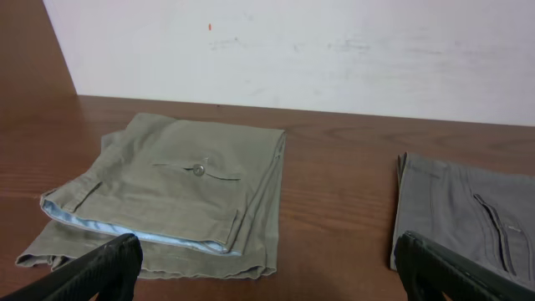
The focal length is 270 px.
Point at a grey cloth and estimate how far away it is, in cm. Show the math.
Location: (142, 191)
Endpoints: (60, 187), (278, 207)
Apparent size = √((278 - 60)² + (207 - 187)²) = 219 px
True size ≈ 25.2 cm
Depth = focal length · true size / apparent size = 270 · 25.2 / 219 = 31.1 cm
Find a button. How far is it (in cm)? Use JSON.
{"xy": [197, 167], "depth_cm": 37.1}
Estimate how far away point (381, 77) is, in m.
0.549
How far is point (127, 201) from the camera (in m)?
0.314
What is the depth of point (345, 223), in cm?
32.7
